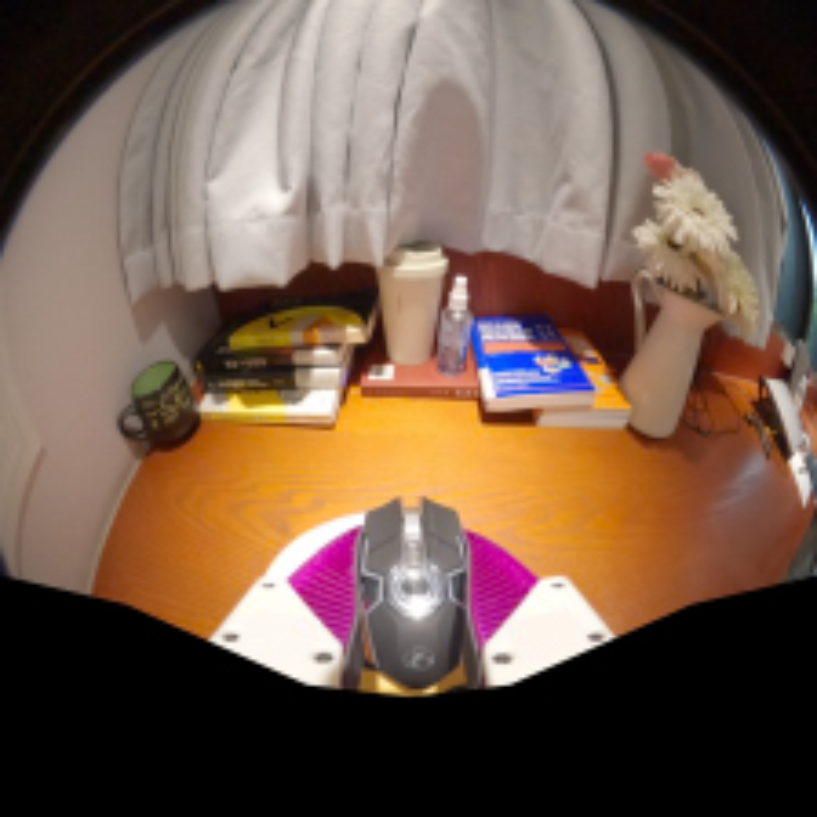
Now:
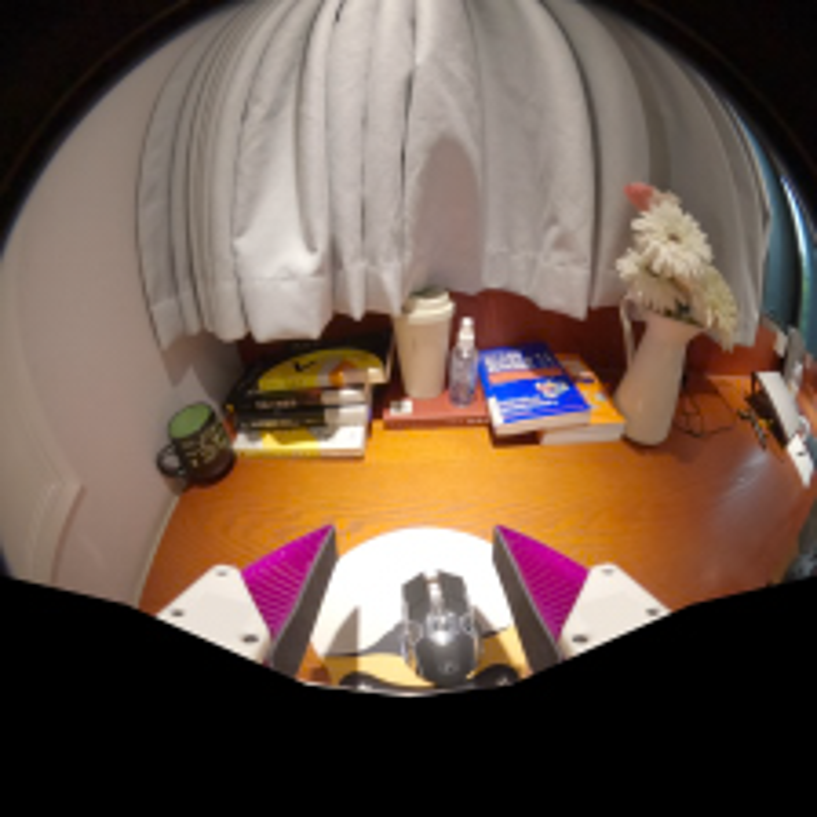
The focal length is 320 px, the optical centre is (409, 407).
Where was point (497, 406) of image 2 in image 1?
[490, 378]
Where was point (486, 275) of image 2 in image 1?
[487, 236]
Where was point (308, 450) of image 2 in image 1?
[274, 415]
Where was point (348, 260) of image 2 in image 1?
[326, 202]
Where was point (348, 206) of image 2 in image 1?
[331, 144]
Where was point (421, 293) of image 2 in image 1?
[410, 246]
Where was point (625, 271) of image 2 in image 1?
[643, 240]
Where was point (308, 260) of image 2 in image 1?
[279, 199]
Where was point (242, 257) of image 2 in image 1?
[212, 199]
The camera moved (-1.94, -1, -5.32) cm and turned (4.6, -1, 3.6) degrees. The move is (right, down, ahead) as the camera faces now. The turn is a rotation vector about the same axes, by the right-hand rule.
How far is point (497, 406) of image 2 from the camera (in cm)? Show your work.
Match in image 1: (490, 378)
Lens distortion: small
Corrected for the turn = (490, 378) rotated by (-4.6, 1, -3.6) degrees = (494, 398)
Disparity in y = 398 - 406 = -8 px, too small to triangulate
Depth ≈ 45.6 cm
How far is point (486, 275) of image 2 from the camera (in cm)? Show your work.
Match in image 1: (487, 236)
Lens distortion: too large to triangulate
Depth ≈ 48.1 cm
